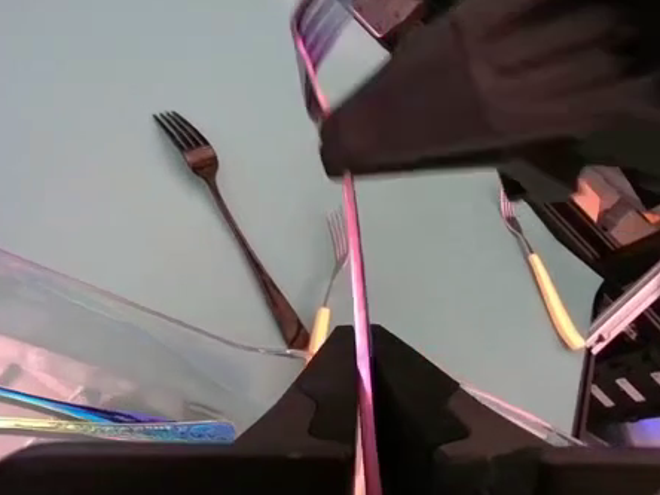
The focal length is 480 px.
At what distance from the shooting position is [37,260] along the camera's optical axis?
275mm

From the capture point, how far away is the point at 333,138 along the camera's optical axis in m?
0.11

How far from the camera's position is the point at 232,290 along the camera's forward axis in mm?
335

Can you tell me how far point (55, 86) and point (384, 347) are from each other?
0.34 metres

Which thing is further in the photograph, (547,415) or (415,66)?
(547,415)

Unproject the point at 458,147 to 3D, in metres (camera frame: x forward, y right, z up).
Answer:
(0.104, 0.027, 0.021)

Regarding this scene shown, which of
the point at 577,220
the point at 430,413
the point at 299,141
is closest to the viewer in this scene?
the point at 430,413

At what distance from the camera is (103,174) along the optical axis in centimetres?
32.1

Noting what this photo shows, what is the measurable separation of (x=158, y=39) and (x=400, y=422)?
1.360 ft

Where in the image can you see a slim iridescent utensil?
[357, 271]

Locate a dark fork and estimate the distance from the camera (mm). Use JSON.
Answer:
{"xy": [263, 280], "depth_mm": 350}

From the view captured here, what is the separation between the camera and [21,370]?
245 millimetres

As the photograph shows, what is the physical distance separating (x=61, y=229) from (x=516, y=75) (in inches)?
11.01

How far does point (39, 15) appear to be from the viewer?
349 mm

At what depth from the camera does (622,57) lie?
101mm

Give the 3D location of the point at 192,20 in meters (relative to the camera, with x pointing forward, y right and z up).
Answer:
(0.431, -0.124, 0.204)

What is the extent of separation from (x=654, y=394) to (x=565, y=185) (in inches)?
26.49

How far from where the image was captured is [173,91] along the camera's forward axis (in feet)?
1.26

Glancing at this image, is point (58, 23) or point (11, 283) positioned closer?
point (11, 283)
